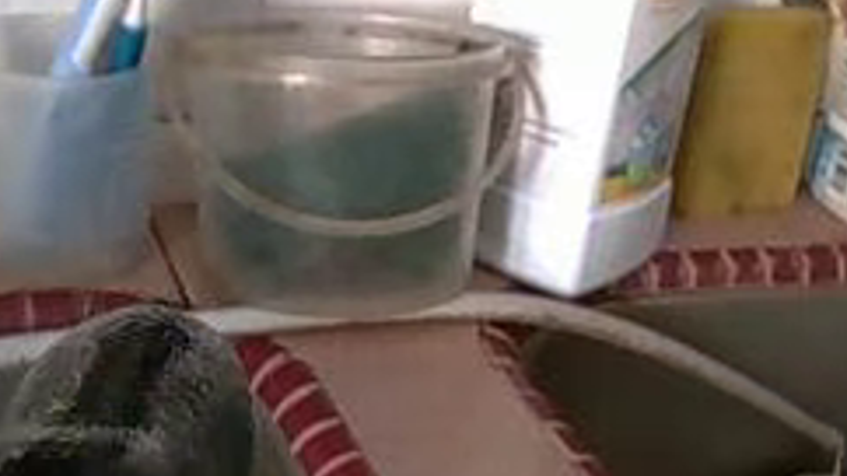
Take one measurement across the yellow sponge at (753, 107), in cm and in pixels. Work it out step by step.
Actual span ≈ 9.1 cm
Opposite edges: (730, 211), (775, 10)
Span in pixels = √((775 - 730)² + (211 - 10)²) = 206 px
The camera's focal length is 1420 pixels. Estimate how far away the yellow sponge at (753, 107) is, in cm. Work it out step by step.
Distance from the camera = focal length × actual span / span in pixels = 1420 × 9.1 / 206 = 62.7 cm
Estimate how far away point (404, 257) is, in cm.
48.1
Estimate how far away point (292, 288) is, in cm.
47.3
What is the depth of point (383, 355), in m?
0.485
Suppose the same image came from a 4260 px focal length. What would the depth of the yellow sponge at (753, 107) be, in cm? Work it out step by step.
Distance from the camera = focal length × actual span / span in pixels = 4260 × 9.1 / 206 = 188.2 cm
